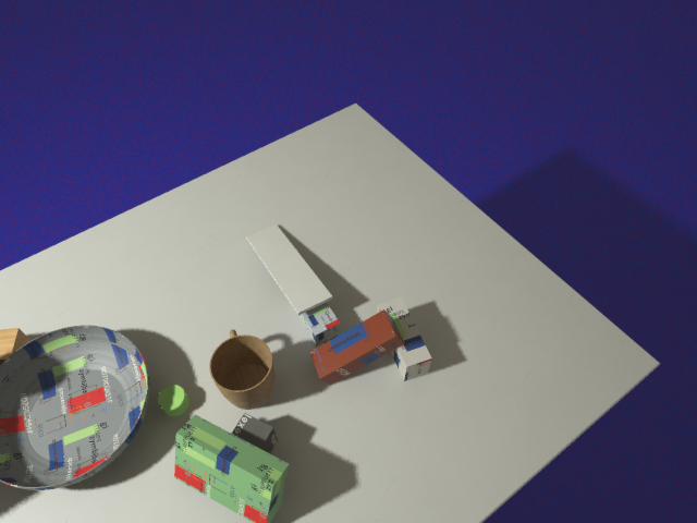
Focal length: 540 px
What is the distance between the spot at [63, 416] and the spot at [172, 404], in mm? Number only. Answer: 162
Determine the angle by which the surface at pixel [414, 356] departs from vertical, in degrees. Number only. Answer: 89
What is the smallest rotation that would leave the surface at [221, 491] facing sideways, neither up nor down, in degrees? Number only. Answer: 26
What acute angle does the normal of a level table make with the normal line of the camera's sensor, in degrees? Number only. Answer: 36
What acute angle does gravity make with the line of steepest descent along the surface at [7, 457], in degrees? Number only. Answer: 53
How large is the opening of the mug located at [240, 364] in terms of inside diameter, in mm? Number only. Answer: 81
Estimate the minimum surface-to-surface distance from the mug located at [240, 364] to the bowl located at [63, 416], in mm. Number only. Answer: 90
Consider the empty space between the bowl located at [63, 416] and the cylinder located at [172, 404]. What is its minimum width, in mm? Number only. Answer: 12
